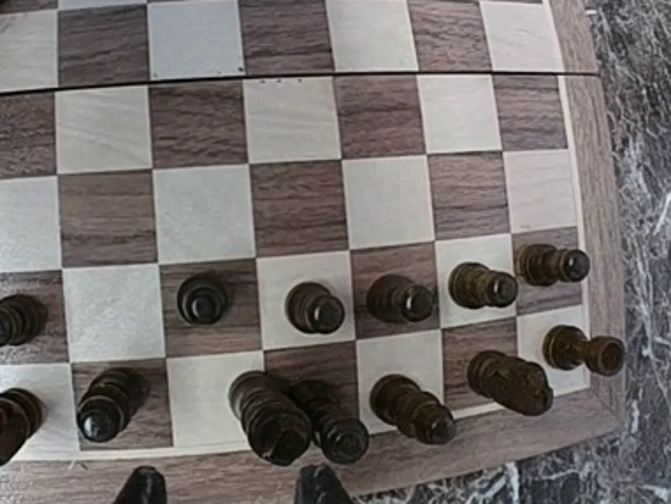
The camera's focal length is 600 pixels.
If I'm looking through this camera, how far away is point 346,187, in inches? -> 7.7 in.
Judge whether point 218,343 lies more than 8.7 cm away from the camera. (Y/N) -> Y.
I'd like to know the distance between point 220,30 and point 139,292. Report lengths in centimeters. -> 8.9 cm.
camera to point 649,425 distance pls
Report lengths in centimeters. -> 26.1 cm.
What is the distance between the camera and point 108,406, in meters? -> 0.143 m.
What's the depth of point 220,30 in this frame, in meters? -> 0.186 m.
